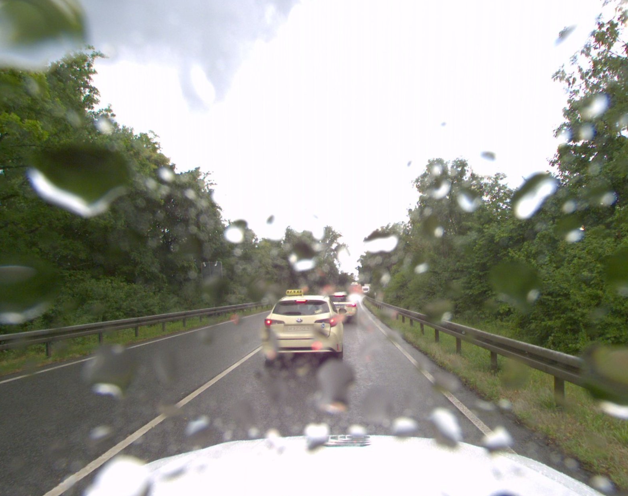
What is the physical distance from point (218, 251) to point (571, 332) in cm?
2483

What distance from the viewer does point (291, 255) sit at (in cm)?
6536

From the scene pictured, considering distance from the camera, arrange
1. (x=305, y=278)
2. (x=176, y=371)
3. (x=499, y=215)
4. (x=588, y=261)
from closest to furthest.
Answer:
(x=176, y=371) → (x=588, y=261) → (x=499, y=215) → (x=305, y=278)

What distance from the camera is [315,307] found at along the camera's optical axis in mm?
8453

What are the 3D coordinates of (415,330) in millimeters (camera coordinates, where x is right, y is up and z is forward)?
(3549, -2851, 13063)

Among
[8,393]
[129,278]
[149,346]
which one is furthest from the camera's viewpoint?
[129,278]

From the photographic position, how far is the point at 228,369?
7.59 m

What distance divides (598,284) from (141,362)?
414 inches

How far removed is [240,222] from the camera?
1853 inches

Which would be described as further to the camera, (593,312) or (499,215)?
(499,215)

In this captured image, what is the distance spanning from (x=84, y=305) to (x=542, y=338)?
52.9 feet

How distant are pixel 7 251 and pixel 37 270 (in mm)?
5715

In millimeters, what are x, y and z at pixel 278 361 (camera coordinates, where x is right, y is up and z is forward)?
(-759, -2443, 8181)

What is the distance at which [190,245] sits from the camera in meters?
27.8

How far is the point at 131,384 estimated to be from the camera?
6438 millimetres

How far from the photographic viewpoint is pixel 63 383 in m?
6.62

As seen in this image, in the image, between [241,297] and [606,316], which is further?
[241,297]

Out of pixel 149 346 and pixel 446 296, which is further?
pixel 446 296

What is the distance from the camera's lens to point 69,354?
32.4 ft

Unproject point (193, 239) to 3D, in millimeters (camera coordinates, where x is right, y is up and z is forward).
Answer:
(-7331, 464, 24190)

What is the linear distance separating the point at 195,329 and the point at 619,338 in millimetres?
14357

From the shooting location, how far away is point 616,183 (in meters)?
11.7

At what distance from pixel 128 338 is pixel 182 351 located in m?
3.94
